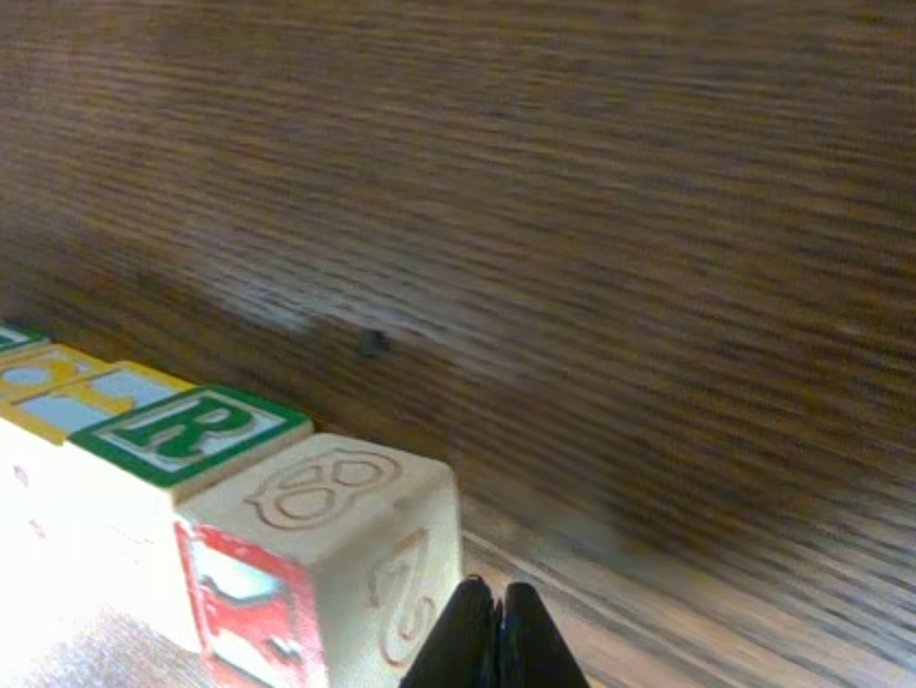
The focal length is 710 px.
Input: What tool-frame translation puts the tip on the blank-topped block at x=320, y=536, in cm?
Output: 2.2 to the left / 1.1 up / 0.2 forward
